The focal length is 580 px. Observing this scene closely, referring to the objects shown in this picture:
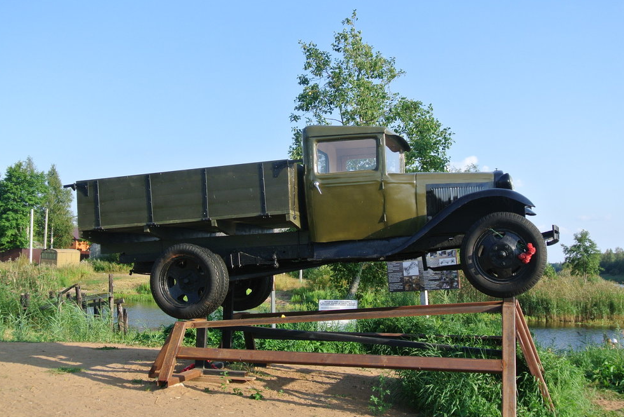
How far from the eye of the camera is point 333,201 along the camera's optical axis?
6294 mm

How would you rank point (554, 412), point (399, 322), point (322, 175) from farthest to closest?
1. point (399, 322)
2. point (322, 175)
3. point (554, 412)

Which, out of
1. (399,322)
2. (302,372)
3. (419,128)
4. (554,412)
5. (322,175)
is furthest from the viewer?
(419,128)

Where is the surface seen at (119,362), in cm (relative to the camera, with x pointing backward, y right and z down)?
(-848, -286, 229)

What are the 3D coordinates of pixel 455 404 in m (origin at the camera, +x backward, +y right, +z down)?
(-5.39, 1.34, 1.84)

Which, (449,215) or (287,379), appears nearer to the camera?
(449,215)

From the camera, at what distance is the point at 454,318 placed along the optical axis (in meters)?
11.1

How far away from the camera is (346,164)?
252 inches

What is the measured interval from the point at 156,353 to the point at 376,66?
9265 millimetres

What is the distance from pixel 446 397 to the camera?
18.0 feet

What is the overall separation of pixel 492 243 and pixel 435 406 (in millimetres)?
1665

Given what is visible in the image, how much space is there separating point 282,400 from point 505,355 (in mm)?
2483

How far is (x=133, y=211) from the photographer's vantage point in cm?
659

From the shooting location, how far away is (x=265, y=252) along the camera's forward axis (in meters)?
6.76

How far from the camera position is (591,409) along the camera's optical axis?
5.98 metres

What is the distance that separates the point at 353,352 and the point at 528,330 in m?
4.10

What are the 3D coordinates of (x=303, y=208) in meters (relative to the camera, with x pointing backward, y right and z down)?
(-6.52, -0.10, 0.00)

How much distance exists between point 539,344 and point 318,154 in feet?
14.5

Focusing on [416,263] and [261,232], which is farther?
[416,263]

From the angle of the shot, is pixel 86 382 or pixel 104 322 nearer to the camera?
pixel 86 382

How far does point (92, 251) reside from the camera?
7.56 metres

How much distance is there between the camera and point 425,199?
6.26 m

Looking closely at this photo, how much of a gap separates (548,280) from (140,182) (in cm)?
1705
